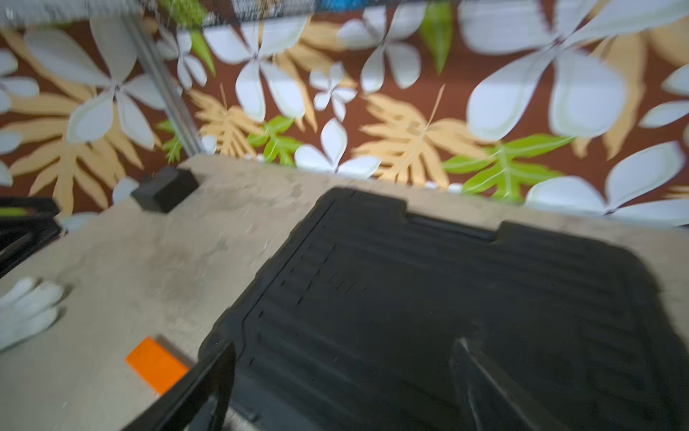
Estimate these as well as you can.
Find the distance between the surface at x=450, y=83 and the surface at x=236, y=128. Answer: A straight line from the surface at x=450, y=83 to the surface at x=236, y=128 would be 53.0 cm long.
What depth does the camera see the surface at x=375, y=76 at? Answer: In camera coordinates, the surface at x=375, y=76 has a depth of 43.3 cm.
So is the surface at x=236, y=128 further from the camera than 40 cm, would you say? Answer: yes
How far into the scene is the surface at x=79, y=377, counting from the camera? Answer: The camera sees the surface at x=79, y=377 at a depth of 28.6 cm.
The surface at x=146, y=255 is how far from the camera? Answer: The distance from the camera to the surface at x=146, y=255 is 42.7 cm.
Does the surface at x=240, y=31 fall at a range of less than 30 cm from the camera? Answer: no
